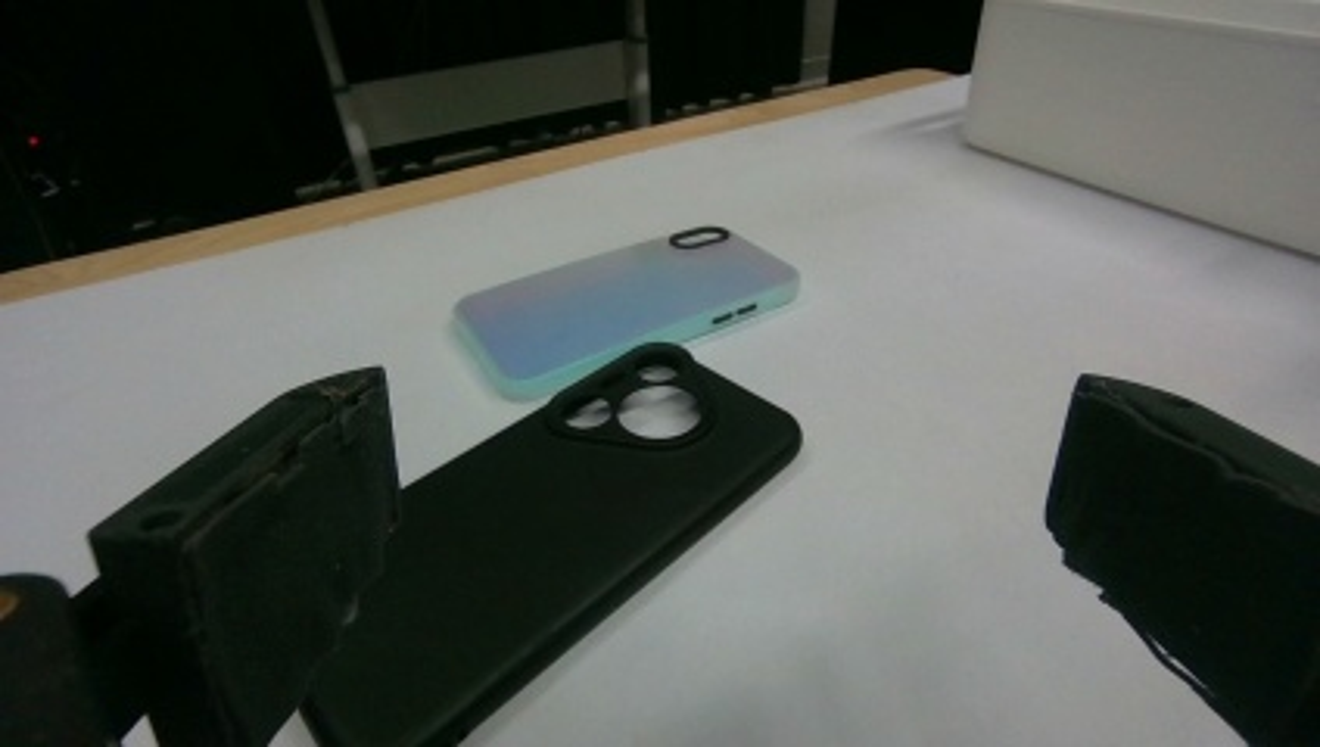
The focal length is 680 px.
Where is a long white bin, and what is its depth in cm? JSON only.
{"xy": [1150, 126], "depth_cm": 36.1}
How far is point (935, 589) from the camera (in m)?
0.189
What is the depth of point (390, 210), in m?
0.456
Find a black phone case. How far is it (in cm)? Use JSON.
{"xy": [577, 527], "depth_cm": 19.7}
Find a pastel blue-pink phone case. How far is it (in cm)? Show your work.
Pixel: (624, 306)
Endpoints: (472, 358), (777, 257)
Size in pixels = sqrt((777 - 472)^2 + (358 - 257)^2) = 321 px
Physical size: about 14.8 cm
Distance from the camera = focal length * physical size / size in pixels = 680 * 14.8 / 321 = 31.4 cm
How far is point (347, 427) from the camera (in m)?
0.077
